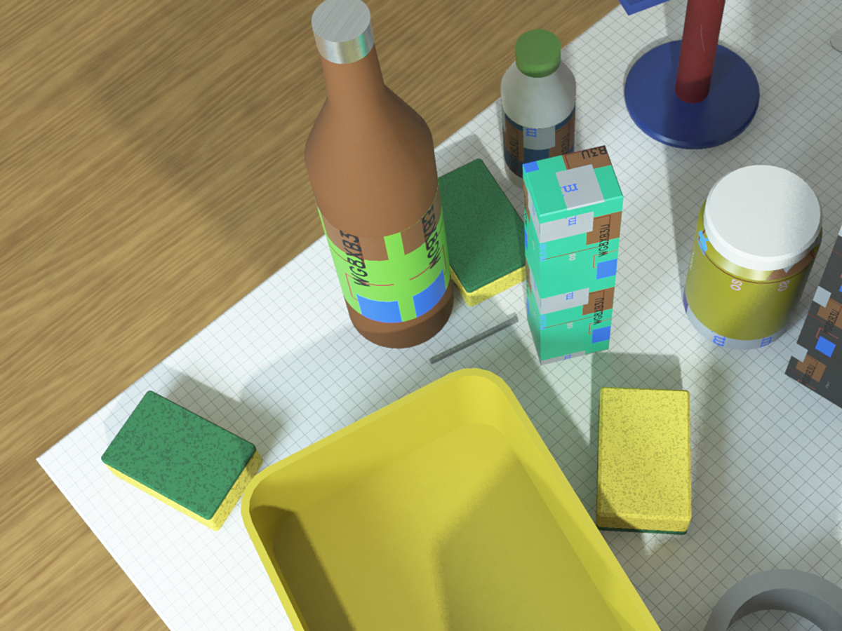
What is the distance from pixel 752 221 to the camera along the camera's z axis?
0.781 metres

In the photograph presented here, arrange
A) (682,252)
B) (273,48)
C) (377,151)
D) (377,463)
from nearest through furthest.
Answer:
(377,151)
(377,463)
(682,252)
(273,48)

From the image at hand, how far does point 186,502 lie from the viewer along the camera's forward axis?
82.6 cm

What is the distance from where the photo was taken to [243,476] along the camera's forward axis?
0.844 meters

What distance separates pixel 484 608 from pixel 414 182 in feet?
0.892

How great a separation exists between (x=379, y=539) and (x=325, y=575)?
0.135 ft

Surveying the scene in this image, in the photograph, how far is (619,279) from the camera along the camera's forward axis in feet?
2.980

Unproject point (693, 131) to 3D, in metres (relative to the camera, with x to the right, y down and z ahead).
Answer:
(0.201, -0.136, 0.951)

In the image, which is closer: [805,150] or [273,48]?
[805,150]

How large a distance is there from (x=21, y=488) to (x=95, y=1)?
0.822 m

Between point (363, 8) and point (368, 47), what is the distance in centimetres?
2.0

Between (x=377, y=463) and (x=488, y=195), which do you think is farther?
(x=488, y=195)

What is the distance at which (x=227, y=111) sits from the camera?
1.935m

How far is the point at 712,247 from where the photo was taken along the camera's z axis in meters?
0.793

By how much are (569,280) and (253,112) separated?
48.33 inches

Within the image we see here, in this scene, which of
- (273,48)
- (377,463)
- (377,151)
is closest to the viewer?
(377,151)

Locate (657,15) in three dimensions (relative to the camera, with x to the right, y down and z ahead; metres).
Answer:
(0.186, -0.237, 1.014)

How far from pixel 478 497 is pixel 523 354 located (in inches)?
4.29

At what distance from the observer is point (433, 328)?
889 millimetres

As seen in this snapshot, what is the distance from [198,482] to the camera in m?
0.832

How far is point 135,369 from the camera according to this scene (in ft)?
5.725

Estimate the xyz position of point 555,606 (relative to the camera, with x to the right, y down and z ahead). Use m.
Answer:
(0.084, 0.181, 0.802)
